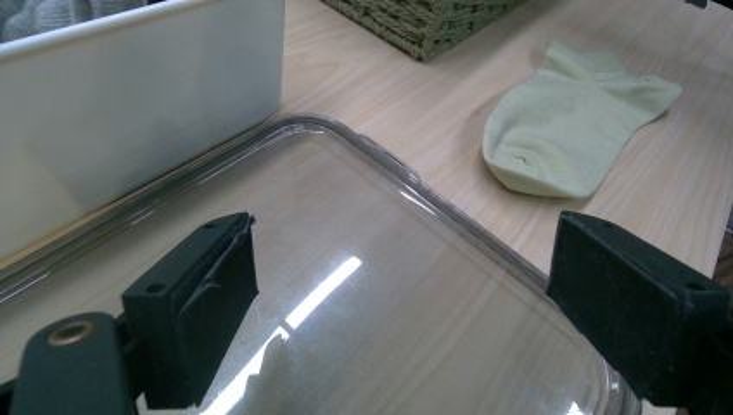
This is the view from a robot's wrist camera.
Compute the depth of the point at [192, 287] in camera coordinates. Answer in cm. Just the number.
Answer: 6.7
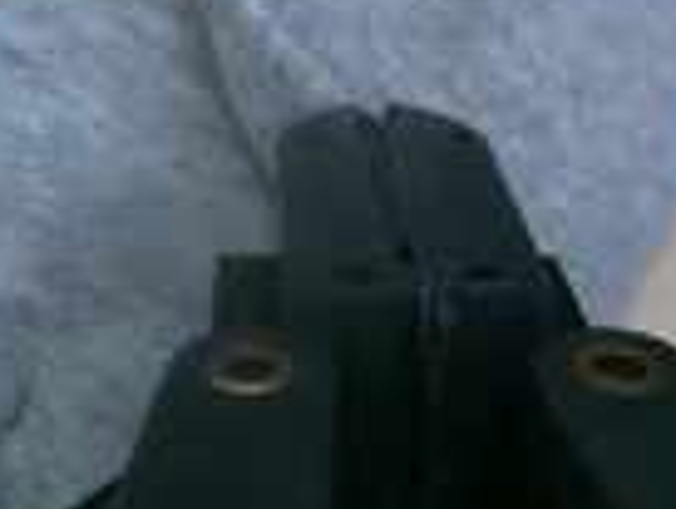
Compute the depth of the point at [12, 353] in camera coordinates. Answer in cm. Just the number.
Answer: 8.7
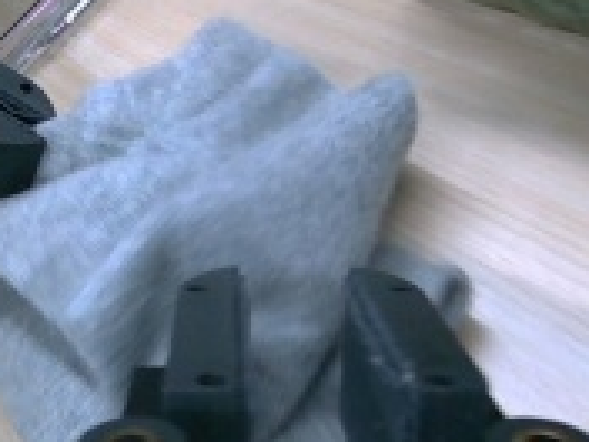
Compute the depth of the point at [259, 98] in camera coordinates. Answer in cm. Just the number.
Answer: 15.0
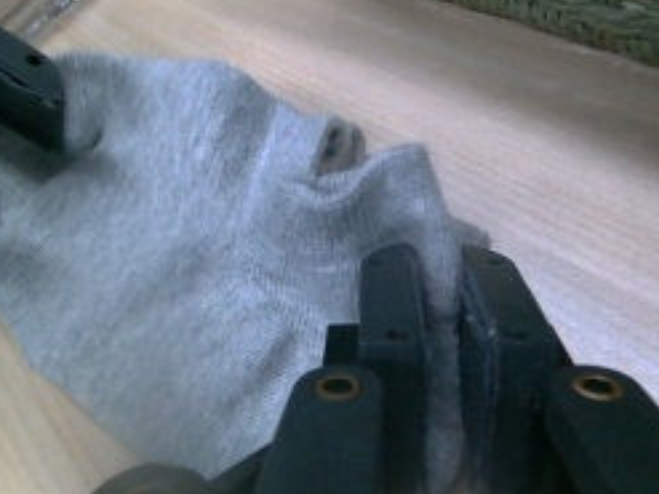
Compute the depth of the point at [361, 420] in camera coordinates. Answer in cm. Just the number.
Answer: 6.1
